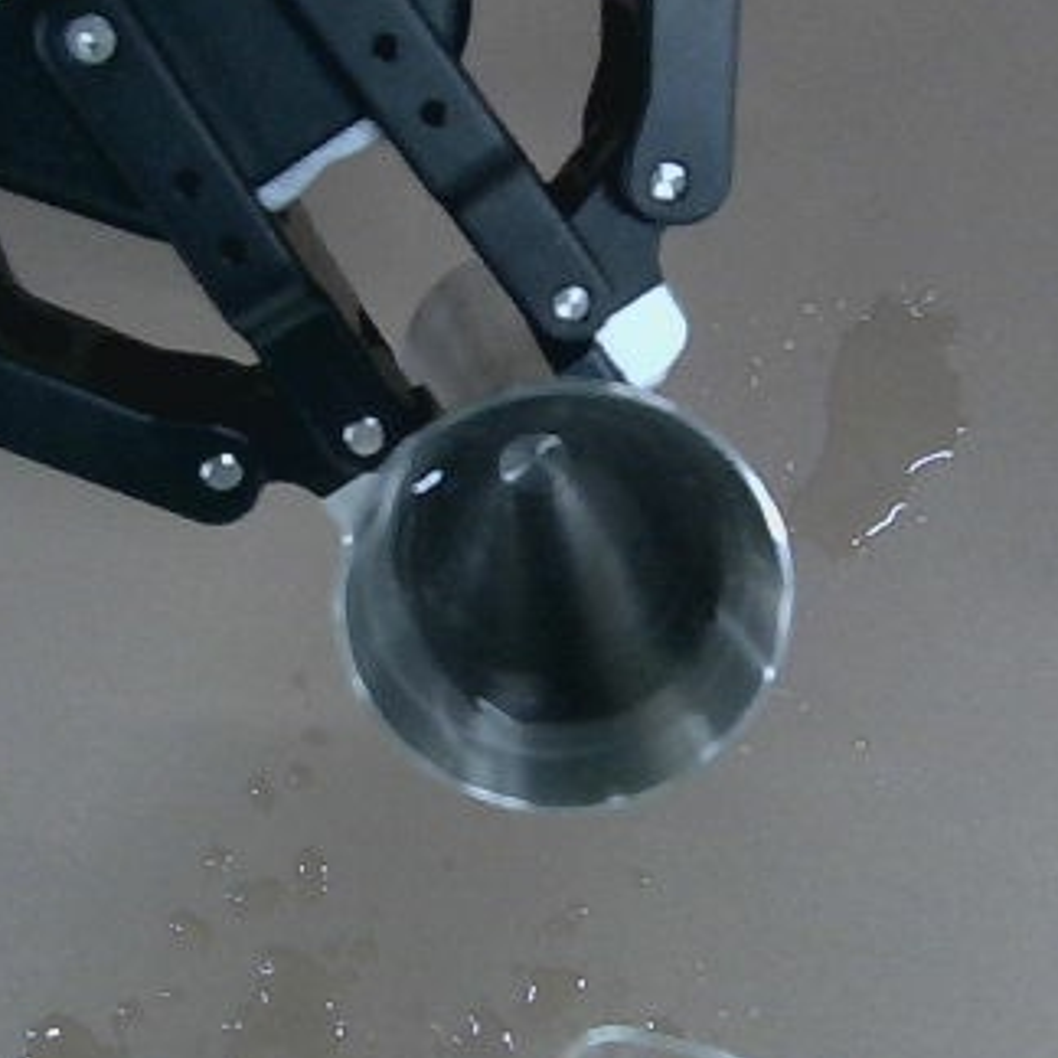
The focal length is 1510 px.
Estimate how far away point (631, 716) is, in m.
0.174
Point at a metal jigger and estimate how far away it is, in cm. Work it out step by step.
Position in the image: (569, 560)
Endpoints: (360, 690), (769, 501)
Apparent size = sqrt((769 - 360)^2 + (690 - 501)^2) = 451 px
True size ≈ 4.8 cm
Depth = focal length * true size / apparent size = 1510 * 4.8 / 451 = 16.1 cm
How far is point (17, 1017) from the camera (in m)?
0.375
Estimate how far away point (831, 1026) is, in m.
0.369
